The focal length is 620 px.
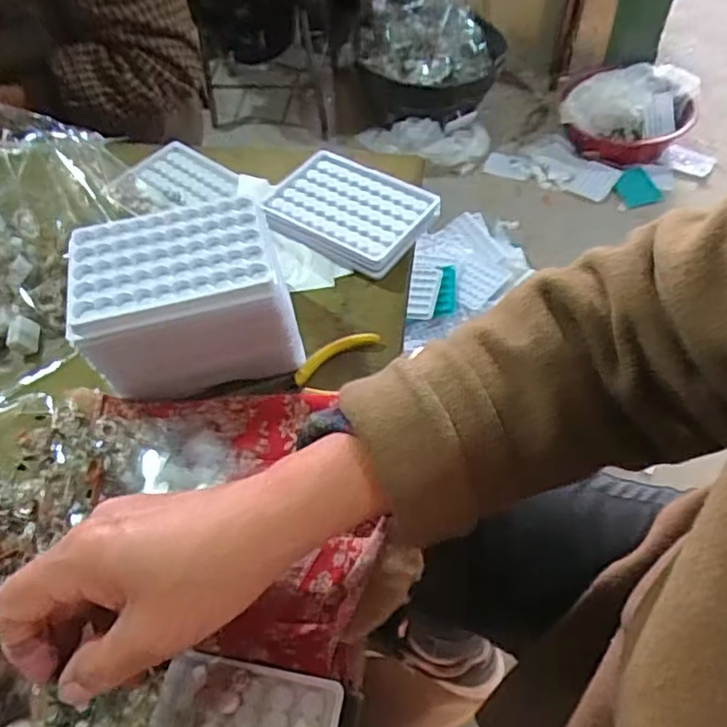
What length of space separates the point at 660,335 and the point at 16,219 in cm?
49.7

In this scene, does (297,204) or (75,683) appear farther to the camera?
(297,204)

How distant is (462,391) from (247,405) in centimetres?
18.1

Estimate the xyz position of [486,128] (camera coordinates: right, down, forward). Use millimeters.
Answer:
(350, -669, 1763)

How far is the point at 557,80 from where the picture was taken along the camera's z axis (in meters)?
1.818

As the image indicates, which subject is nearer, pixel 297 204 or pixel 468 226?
pixel 297 204

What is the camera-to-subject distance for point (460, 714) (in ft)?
2.574

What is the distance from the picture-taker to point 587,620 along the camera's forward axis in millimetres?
408

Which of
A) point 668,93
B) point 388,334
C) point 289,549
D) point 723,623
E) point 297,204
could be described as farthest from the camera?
point 668,93

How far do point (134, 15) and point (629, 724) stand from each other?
83.1cm

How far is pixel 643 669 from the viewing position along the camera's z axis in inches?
8.56

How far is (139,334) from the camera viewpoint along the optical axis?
37.2 cm

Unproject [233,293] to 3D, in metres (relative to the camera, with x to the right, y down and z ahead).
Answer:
(-0.077, -0.042, 0.369)

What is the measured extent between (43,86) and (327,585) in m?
0.684

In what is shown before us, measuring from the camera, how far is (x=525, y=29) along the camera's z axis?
1645 millimetres

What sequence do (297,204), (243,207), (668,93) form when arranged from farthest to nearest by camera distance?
1. (668,93)
2. (297,204)
3. (243,207)

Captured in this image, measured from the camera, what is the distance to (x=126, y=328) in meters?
0.364

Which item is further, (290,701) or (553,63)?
(553,63)

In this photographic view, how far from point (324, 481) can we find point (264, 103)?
172.5cm

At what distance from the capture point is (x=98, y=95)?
731 millimetres

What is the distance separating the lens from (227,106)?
5.875 ft

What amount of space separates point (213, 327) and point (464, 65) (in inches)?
61.30

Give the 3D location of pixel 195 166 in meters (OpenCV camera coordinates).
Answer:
(-0.158, -0.185, 0.582)
